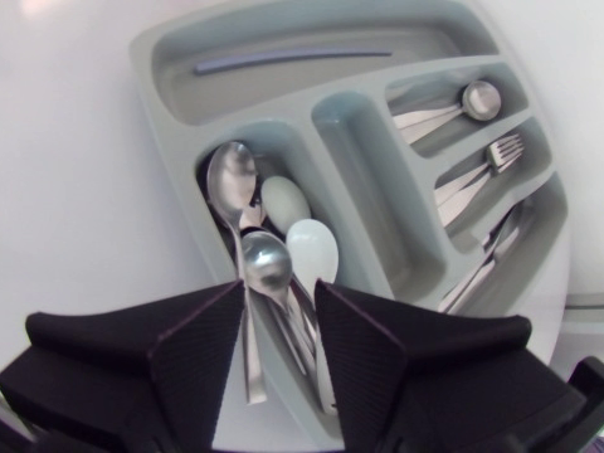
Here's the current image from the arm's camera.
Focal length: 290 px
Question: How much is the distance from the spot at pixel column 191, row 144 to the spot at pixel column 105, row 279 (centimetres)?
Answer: roughly 9.3 cm

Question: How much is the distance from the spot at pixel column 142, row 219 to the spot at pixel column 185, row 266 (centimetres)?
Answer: roughly 3.7 cm

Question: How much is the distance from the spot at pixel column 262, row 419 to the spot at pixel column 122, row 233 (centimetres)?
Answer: roughly 14.3 cm

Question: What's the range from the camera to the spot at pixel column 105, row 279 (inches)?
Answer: roughly 5.3 in

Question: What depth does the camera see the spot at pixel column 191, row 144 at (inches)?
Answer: roughly 5.0 in

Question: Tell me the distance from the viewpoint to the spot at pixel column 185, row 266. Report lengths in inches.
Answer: roughly 5.9 in

